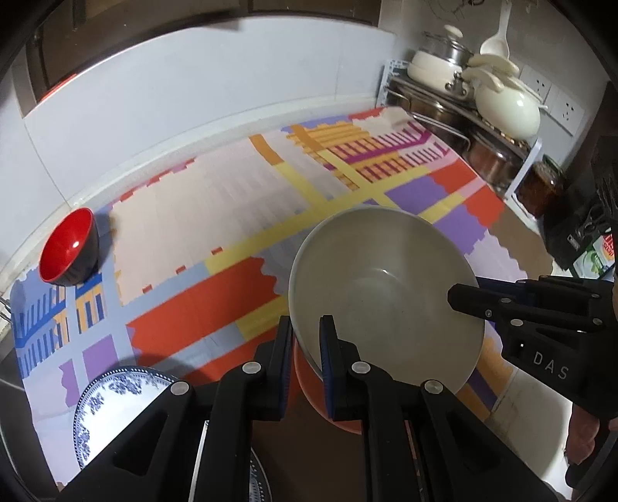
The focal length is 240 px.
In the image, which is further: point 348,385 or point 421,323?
point 421,323

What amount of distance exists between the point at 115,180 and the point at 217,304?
0.288 m

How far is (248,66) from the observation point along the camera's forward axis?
28.5 centimetres

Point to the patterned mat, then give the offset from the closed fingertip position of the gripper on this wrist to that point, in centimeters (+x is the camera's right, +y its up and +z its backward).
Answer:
(216, 216), offset (-11.6, 9.4, -15.9)

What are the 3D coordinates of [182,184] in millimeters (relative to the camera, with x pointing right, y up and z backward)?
(-190, 121, -315)

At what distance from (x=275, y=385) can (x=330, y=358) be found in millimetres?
23

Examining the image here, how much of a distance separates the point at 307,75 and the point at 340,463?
57.9 cm

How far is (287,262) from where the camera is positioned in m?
0.259

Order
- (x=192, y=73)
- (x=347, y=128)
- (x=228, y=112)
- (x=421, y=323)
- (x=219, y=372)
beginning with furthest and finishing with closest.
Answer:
(x=347, y=128) > (x=228, y=112) > (x=192, y=73) > (x=219, y=372) > (x=421, y=323)

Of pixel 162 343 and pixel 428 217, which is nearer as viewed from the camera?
pixel 162 343

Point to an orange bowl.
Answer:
[313,387]

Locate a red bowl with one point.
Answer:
(68, 247)

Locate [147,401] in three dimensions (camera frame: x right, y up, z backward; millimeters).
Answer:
(-142, -123, -149)

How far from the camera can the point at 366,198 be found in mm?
323

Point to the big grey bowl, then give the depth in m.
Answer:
(386, 305), 0.161 m

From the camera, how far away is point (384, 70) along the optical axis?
40.2 centimetres

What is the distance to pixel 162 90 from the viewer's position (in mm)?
234

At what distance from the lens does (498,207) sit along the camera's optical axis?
0.353 m

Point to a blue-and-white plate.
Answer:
(116,402)

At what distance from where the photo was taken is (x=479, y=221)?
12.61 inches

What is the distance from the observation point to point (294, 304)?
113 millimetres

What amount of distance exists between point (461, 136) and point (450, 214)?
0.759ft
